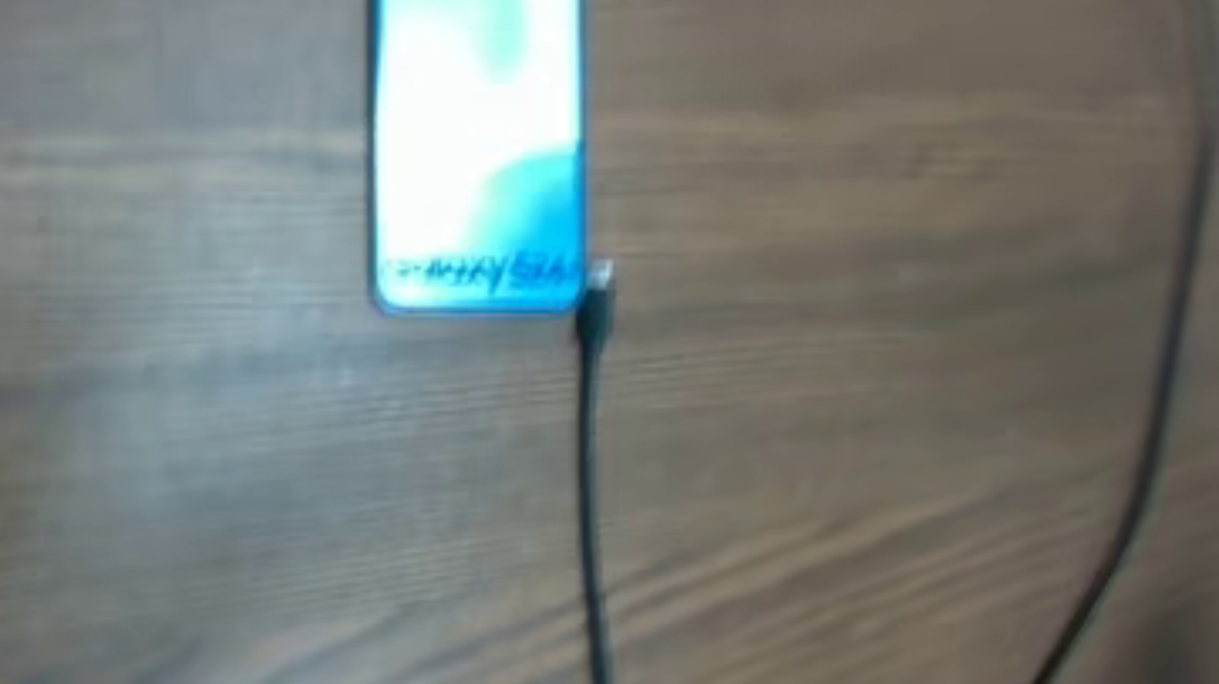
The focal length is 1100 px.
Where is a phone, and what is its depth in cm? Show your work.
Location: (479, 96)
Edge pixels: (375, 75), (580, 75)
Span in the image = 580 - 375 = 205 px
True span ≈ 7.4 cm
Depth = focal length × true span / span in the image = 1100 × 7.4 / 205 = 39.7 cm
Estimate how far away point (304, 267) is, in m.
0.363
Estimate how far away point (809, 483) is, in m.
0.428
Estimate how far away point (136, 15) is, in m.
0.347
